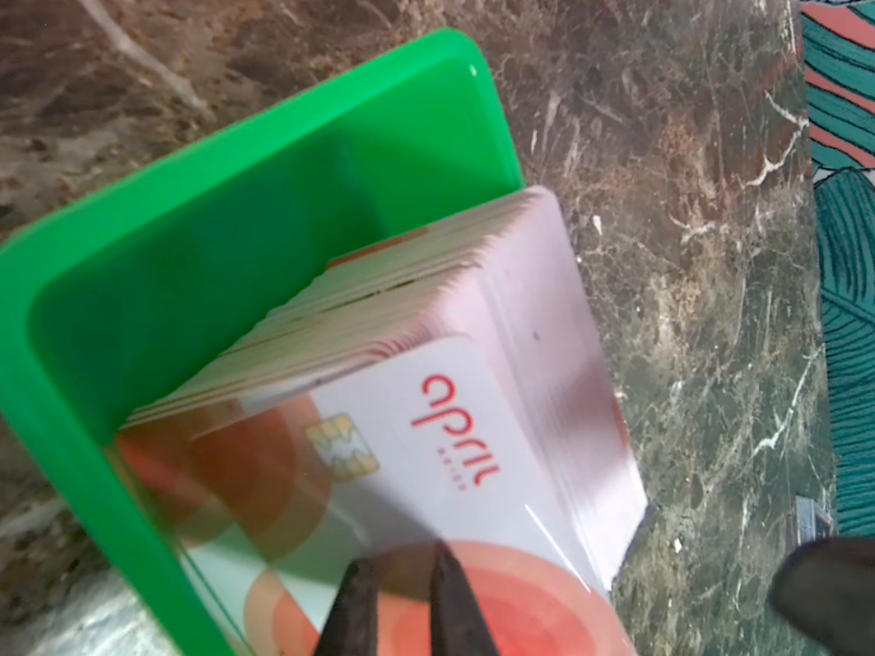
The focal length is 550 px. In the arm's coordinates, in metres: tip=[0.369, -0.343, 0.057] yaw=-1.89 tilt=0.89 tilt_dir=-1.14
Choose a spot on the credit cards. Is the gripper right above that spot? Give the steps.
Credit cards: at (394, 471)
Where the gripper would land: (398, 587)
Offset right in the picture: about -0.012 m
Offset up in the picture: about 0.022 m
Picture right, in the arm's axes = (cos(yaw), sin(yaw)) = (cos(-1.89), sin(-1.89)) = (-0.314, -0.949)
Picture up, in the arm's axes = (-sin(yaw), cos(yaw)) = (0.949, -0.314)
Move = offset right * picture right + offset up * picture up = -0.012 * (-0.314, -0.949) + 0.022 * (0.949, -0.314) = (0.025, 0.004) m
Target = tip + move = (0.369, -0.343) + (0.025, 0.004) = (0.394, -0.339) m
Length of the move = sqrt(0.025^2 + 0.004^2) = 0.025 m
Lined up (within 0.02 m)? 0.025 >= 0.02, so no
